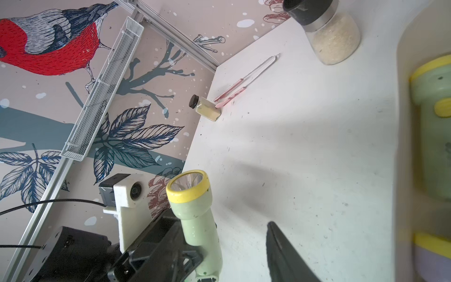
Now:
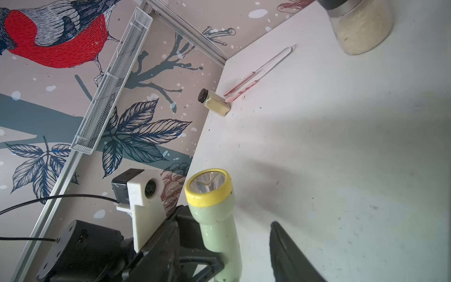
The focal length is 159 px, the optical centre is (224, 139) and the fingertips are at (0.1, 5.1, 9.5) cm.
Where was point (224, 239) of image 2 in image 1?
[202, 233]
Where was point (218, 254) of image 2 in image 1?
[197, 247]
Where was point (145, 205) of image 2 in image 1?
[131, 207]
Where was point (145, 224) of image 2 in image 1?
[131, 225]
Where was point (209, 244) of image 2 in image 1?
[189, 238]
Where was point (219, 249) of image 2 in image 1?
[198, 242]
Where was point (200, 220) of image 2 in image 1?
[180, 216]
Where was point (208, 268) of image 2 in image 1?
[189, 261]
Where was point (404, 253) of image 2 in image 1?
[369, 244]
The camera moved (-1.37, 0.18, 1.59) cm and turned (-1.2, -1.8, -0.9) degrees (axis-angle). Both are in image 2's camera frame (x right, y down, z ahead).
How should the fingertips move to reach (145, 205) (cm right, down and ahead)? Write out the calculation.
In image 1: (131, 207)
Lens distortion: small
Without the rotation = (131, 207) rotated by (1.2, 1.8, 0.9) degrees = (137, 201)
Shift in x = 137 - 145 = -8 px, too small to triangulate
Estimated depth ≈ 17.7 cm
Right of the camera ≈ -8.8 cm
Down from the camera ≈ 6.9 cm
Offset = (right, down, depth) - fingertips = (-8.8, 6.9, 17.7) - (0.1, 5.1, 9.5) = (-8.9, 1.8, 8.2) cm
Would closing now pinch that exact spot? no
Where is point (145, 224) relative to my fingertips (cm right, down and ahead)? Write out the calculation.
In image 1: (131, 225)
Lens distortion: small
Without the rotation = (131, 225) rotated by (1.2, 1.8, 0.9) degrees = (137, 218)
Shift in x = 137 - 145 = -8 px, too small to triangulate
Estimated depth ≈ 19.0 cm
Right of the camera ≈ -9.4 cm
Down from the camera ≈ 9.5 cm
Offset = (right, down, depth) - fingertips = (-9.4, 9.5, 19.0) - (0.1, 5.1, 9.5) = (-9.5, 4.4, 9.5) cm
Would closing now pinch that exact spot? no
